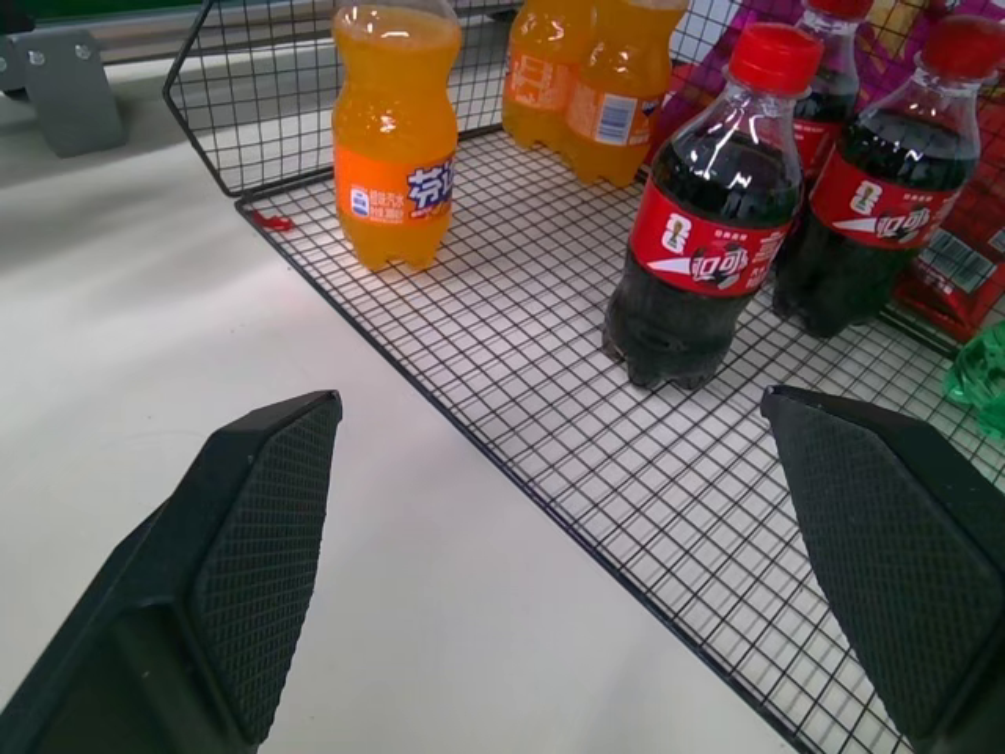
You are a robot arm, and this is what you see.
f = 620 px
Give the true size of the cola bottle at [699, 214] along its longest axis.
15.6 cm.
Could you tell me the width of the cola bottle at [699, 214]?
5.8 cm.
Report the depth value at the cola bottle at [699, 214].
23.8 cm.
